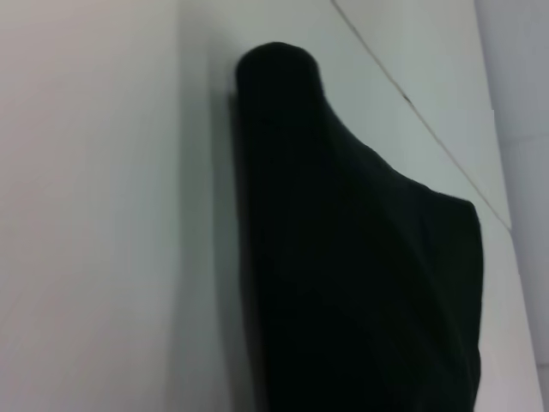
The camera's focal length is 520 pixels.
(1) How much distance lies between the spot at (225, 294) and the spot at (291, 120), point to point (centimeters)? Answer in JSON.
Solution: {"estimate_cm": 7.6}
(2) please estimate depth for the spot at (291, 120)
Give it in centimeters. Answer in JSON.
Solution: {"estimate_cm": 21.7}
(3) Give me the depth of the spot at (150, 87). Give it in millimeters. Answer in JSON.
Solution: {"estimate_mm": 189}
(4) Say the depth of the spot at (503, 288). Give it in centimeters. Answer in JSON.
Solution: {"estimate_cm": 67.7}
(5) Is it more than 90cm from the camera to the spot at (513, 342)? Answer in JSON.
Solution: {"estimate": false}
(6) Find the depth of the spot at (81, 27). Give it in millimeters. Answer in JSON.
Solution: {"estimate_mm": 168}
